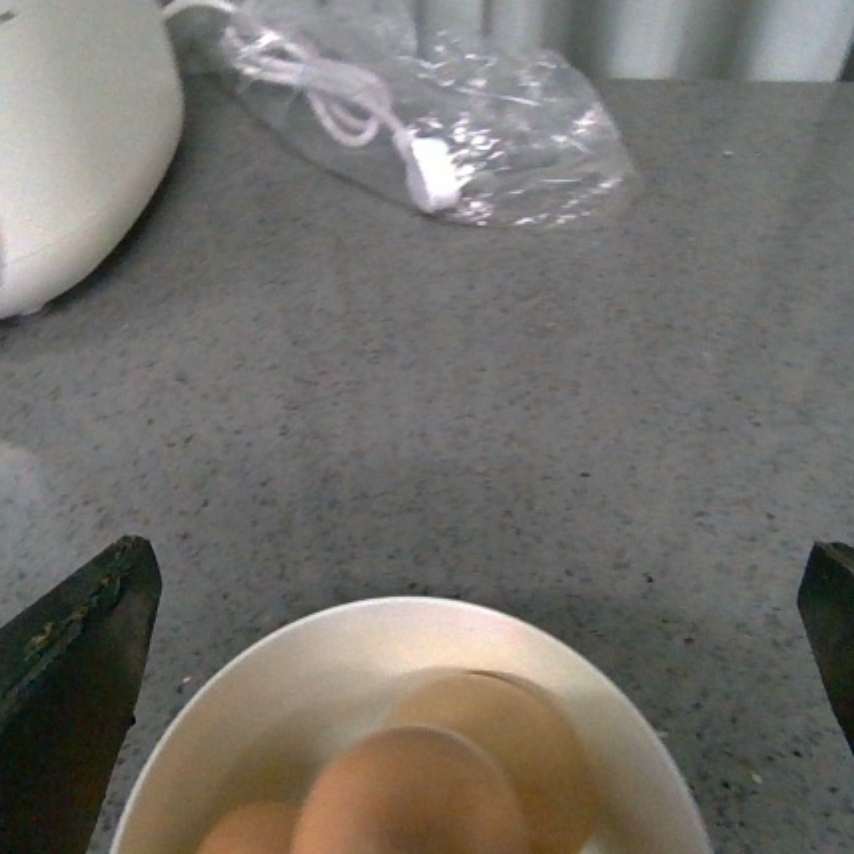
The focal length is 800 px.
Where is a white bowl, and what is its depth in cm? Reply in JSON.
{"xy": [310, 689], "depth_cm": 19.1}
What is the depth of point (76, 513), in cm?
27.4
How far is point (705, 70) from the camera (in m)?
0.507
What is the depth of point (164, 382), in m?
0.320
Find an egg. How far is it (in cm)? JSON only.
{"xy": [412, 789], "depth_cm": 13.0}
